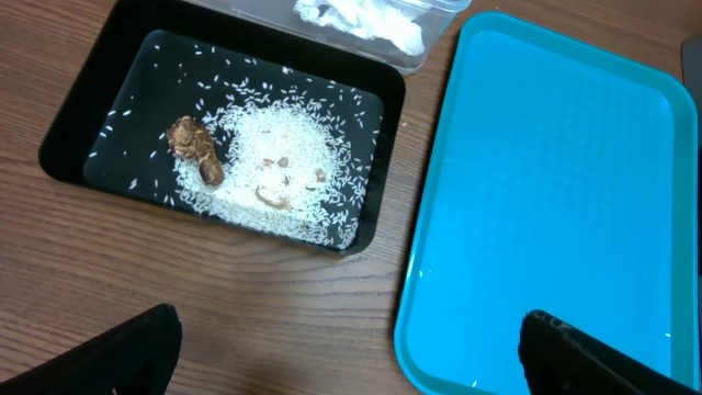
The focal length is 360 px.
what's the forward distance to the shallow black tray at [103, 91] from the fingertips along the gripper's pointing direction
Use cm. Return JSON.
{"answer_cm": 25.1}
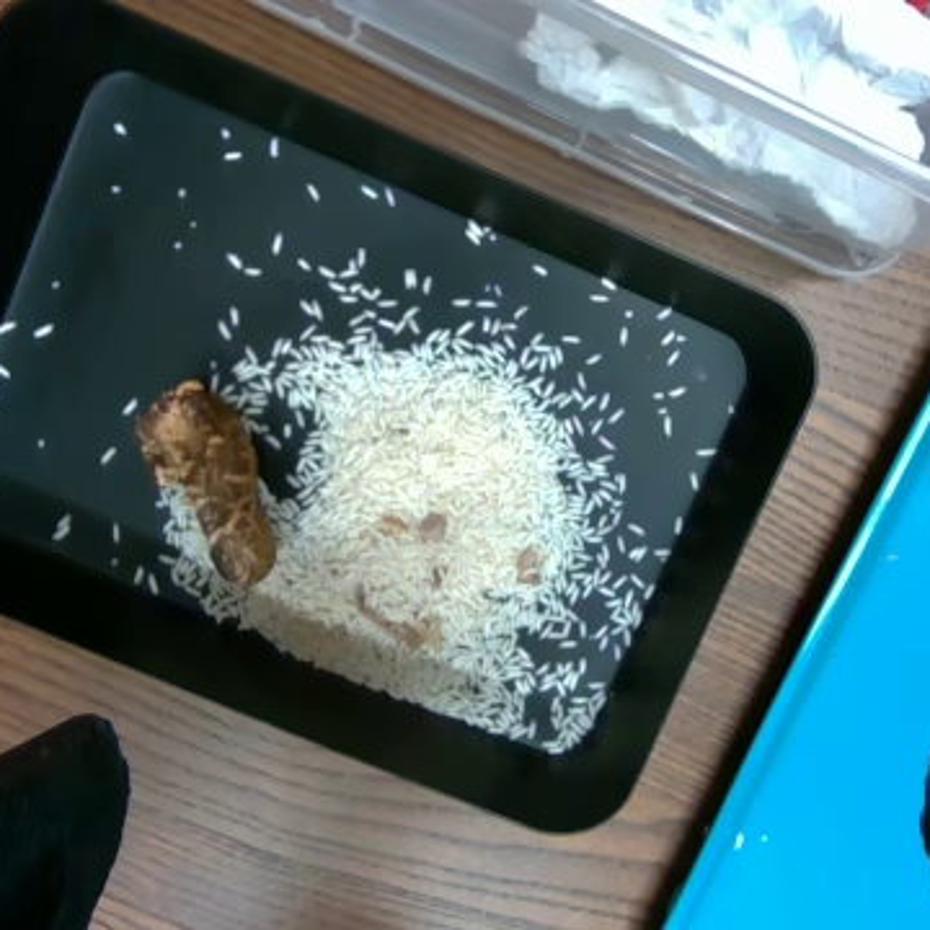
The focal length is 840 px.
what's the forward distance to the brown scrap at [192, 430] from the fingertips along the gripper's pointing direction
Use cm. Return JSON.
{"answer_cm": 17.6}
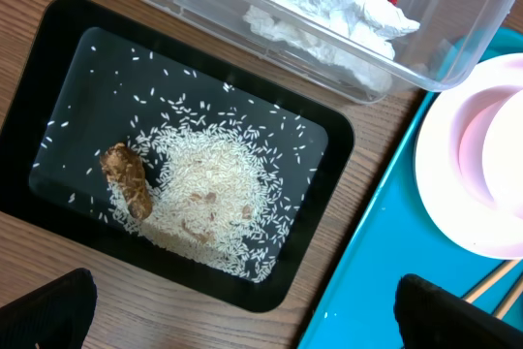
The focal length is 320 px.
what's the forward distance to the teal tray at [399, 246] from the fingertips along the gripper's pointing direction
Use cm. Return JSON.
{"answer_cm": 17.6}
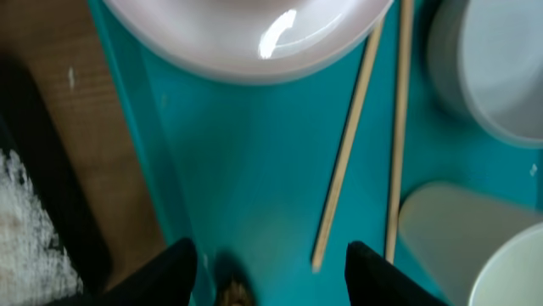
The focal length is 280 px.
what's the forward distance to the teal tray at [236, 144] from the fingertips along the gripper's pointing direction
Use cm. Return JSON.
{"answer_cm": 10.2}
